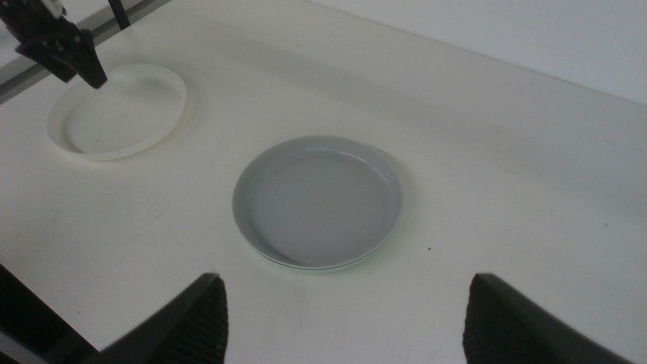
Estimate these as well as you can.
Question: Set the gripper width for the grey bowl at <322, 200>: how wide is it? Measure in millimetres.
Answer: Around 186 millimetres.

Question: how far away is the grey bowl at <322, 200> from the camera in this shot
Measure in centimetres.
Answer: Around 51.7 centimetres.

